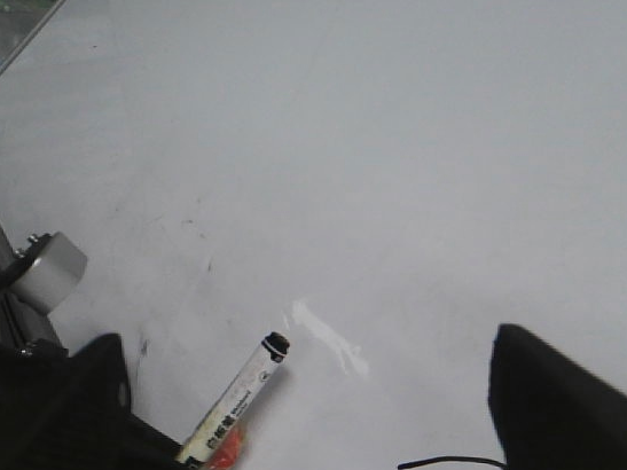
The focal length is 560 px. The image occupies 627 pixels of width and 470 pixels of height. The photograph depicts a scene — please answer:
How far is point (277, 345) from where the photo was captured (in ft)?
1.062

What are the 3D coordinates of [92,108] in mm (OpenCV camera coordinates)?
(-231, -133, 586)

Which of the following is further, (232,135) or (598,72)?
(232,135)

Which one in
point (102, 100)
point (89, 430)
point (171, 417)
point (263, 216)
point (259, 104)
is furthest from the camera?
point (102, 100)

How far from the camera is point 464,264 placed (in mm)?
318

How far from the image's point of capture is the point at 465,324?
11.96 inches

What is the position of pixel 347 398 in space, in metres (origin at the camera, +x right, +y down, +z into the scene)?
(0.019, 0.091, 0.318)

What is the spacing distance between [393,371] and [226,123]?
0.261 meters

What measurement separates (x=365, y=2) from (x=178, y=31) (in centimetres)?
21.6

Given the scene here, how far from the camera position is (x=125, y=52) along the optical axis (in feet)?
1.972

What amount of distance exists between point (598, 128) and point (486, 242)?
0.087 meters

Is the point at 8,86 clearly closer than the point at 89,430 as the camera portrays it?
No

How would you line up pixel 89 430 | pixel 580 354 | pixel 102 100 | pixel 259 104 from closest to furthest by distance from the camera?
pixel 89 430 < pixel 580 354 < pixel 259 104 < pixel 102 100

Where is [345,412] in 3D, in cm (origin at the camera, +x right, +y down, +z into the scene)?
(1.8, 9.8, 31.6)

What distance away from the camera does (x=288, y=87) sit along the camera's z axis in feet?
1.483

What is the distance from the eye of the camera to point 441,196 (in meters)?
0.343

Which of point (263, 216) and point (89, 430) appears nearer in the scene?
point (89, 430)

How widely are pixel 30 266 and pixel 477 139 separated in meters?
0.257

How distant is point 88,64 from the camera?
62.9 centimetres

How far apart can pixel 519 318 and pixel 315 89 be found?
0.777 ft

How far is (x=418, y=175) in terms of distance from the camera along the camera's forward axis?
35.8 centimetres

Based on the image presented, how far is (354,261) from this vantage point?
0.355 meters

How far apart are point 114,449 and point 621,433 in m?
0.085
